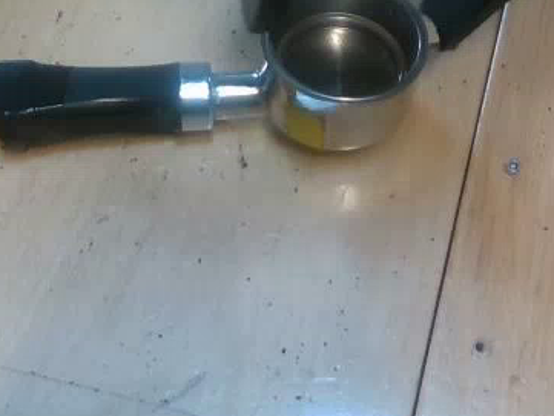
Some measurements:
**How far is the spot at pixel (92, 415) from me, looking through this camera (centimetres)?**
31.0cm

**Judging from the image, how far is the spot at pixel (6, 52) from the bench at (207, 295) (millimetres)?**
136mm

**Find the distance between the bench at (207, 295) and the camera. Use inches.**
12.9in

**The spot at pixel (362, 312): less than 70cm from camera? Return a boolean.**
True

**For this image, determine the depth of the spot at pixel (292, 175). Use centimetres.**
34.8cm

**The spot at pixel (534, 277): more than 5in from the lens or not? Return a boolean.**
True

